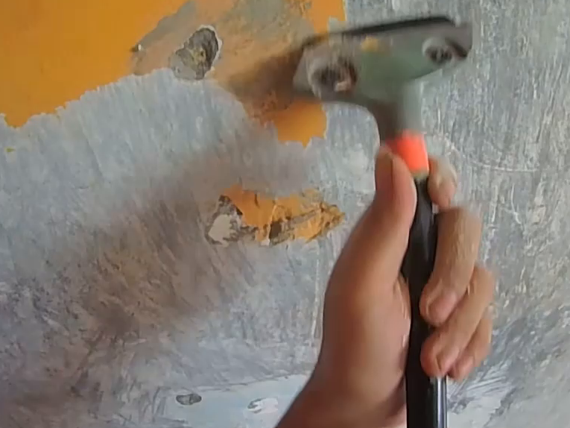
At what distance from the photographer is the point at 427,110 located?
265 millimetres

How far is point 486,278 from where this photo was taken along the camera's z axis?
0.192 metres

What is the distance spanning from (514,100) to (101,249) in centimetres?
28.7

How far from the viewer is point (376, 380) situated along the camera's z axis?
0.182m

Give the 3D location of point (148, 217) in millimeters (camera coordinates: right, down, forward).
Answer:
(-82, 2, 270)

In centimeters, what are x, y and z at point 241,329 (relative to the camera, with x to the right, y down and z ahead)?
(-3.2, 8.7, 33.6)

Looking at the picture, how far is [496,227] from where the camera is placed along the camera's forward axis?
1.080ft

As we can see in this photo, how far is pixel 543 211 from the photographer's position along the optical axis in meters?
0.331

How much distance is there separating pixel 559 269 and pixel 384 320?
0.297 metres

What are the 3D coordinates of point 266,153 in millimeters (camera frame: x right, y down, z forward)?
(-10, -35, 263)

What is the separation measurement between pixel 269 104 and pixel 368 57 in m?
0.061

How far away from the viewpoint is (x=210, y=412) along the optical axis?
39.2cm

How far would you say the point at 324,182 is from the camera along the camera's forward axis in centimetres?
28.0

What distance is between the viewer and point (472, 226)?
192 millimetres

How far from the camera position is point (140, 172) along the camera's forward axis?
0.253 metres
